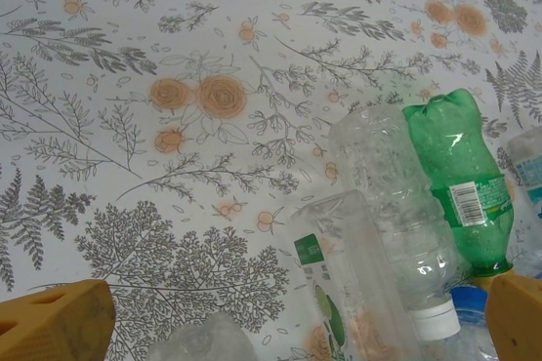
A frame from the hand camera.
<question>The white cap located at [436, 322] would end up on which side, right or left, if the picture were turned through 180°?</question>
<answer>left</answer>
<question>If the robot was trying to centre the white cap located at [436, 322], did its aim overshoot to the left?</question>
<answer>yes</answer>
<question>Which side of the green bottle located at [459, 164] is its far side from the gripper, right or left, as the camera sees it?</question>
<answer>right</answer>
